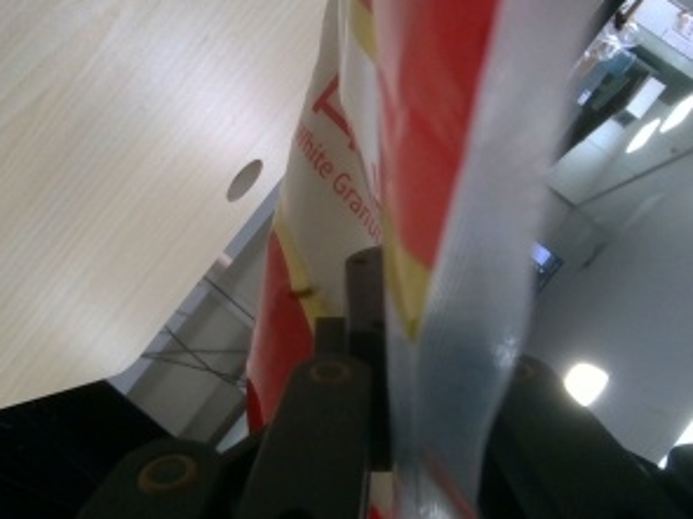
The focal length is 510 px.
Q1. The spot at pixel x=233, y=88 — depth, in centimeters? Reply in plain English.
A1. The camera sees the spot at pixel x=233, y=88 at a depth of 37.7 cm.

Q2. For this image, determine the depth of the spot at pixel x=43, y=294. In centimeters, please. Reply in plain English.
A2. From the lens, the spot at pixel x=43, y=294 is about 35.7 cm away.

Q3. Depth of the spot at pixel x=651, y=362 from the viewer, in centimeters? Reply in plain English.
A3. In camera coordinates, the spot at pixel x=651, y=362 has a depth of 335.5 cm.

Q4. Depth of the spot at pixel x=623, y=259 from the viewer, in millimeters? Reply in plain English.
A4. The camera sees the spot at pixel x=623, y=259 at a depth of 3906 mm.

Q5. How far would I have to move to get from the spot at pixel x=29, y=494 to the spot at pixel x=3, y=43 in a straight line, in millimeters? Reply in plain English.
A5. Measured in 3D, the distance from the spot at pixel x=29, y=494 to the spot at pixel x=3, y=43 is 911 mm.

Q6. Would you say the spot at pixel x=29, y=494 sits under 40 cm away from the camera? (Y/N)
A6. N

